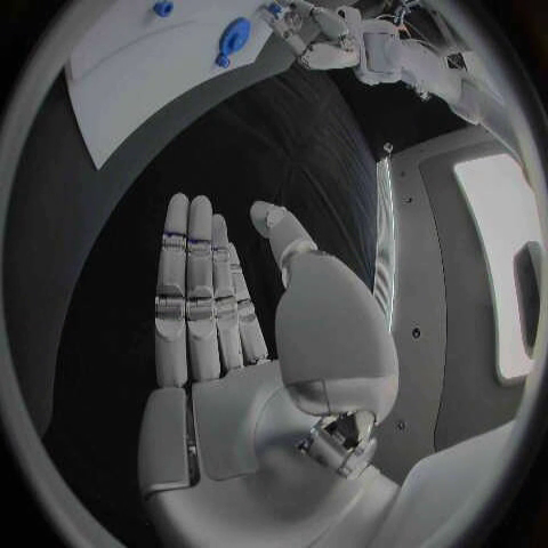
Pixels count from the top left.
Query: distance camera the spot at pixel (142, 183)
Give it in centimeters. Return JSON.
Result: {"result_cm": 21.8}
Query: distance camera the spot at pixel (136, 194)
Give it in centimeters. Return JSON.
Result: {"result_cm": 21.2}
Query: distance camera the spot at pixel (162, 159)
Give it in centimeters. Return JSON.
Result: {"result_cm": 23.9}
